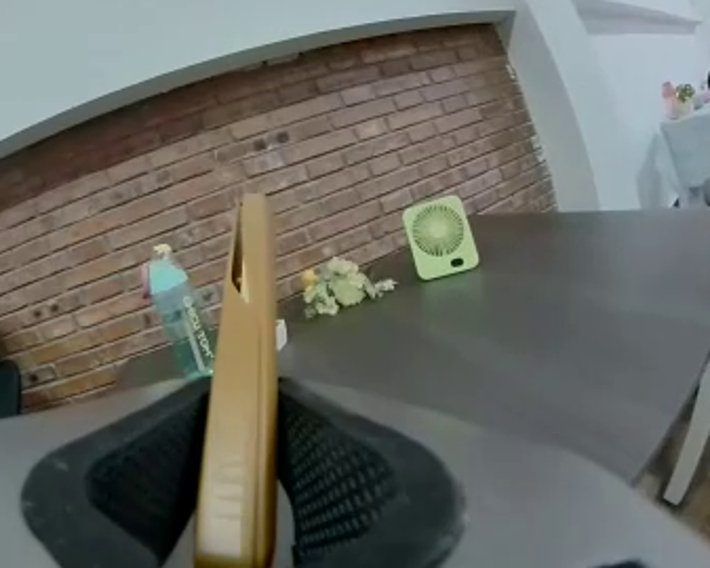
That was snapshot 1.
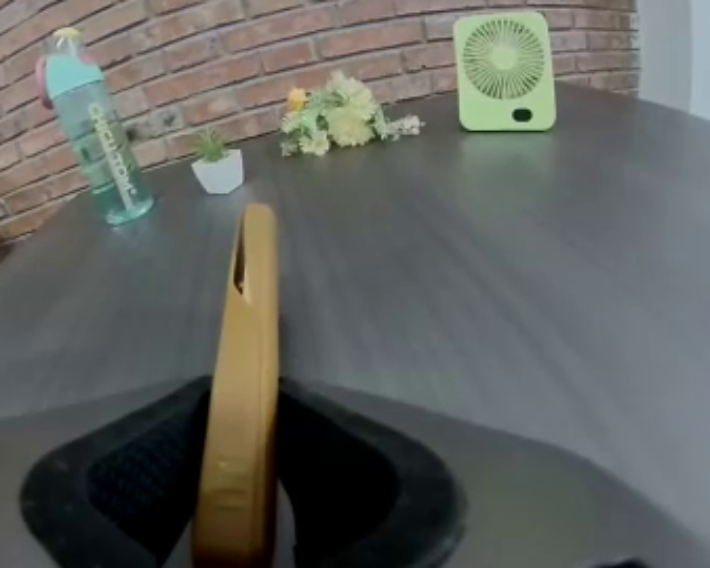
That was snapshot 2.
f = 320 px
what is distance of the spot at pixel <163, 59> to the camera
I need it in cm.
The range from the camera to the spot at pixel <163, 59> is 45 cm.
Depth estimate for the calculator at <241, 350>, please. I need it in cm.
The calculator at <241, 350> has a depth from the camera of 10 cm.
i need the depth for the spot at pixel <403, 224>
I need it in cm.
The spot at pixel <403, 224> has a depth from the camera of 27 cm.
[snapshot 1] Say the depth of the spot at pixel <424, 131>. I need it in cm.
The distance between the camera and the spot at pixel <424, 131> comes out to 103 cm.
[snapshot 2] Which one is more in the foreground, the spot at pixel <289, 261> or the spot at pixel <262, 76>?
Of the spot at pixel <289, 261> and the spot at pixel <262, 76>, the camera is closer to the spot at pixel <289, 261>.
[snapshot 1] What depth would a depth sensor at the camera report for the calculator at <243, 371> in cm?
The range from the camera to the calculator at <243, 371> is 9 cm.
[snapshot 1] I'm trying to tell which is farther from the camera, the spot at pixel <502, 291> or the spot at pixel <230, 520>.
When the spot at pixel <502, 291> and the spot at pixel <230, 520> are compared by camera distance, the farther is the spot at pixel <502, 291>.
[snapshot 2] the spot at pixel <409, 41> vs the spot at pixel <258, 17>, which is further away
Depth comparison of the spot at pixel <409, 41> and the spot at pixel <258, 17>: the farther is the spot at pixel <409, 41>.
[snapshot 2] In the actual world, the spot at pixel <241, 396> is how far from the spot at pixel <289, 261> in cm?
As the crow flies, the spot at pixel <241, 396> to the spot at pixel <289, 261> is 17 cm.
